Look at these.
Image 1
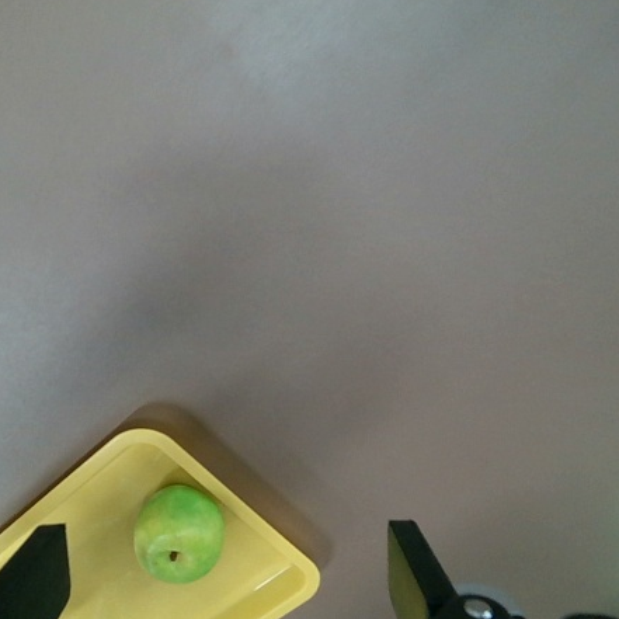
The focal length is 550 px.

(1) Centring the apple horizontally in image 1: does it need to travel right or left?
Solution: right
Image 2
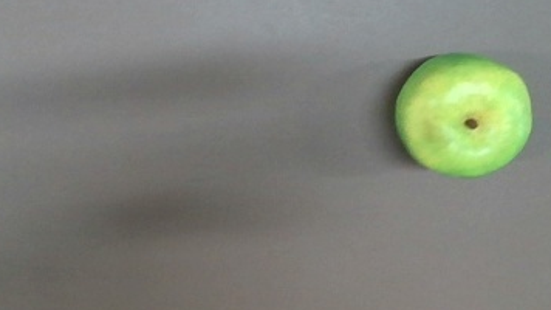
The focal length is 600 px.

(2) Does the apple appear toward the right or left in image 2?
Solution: right
